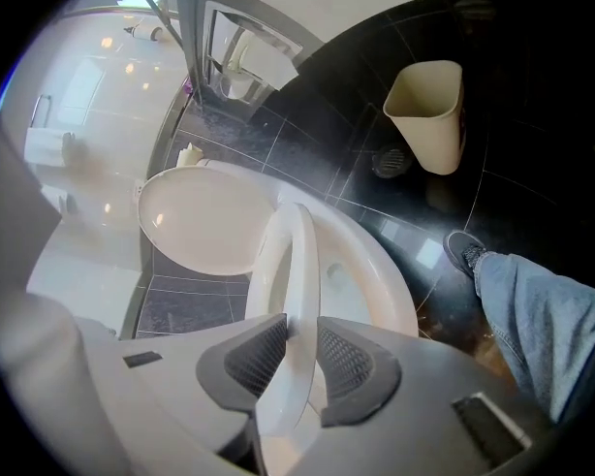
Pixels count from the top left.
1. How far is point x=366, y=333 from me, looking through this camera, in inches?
Somewhere near 2.6 inches.
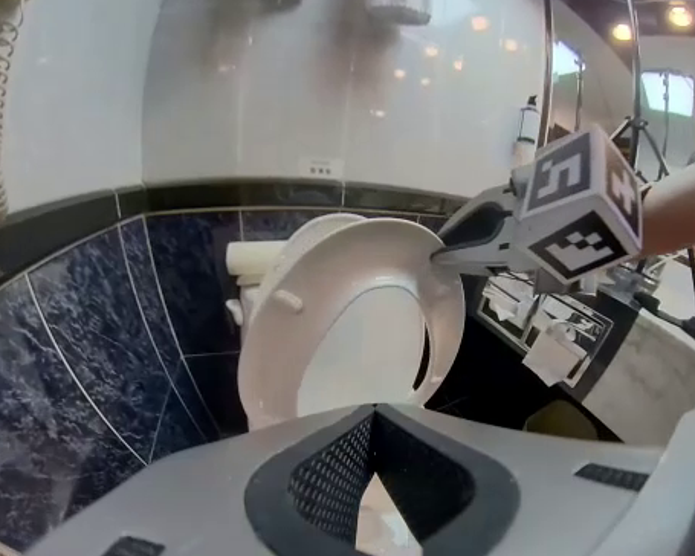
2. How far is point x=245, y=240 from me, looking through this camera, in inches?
Somewhere near 20.7 inches.
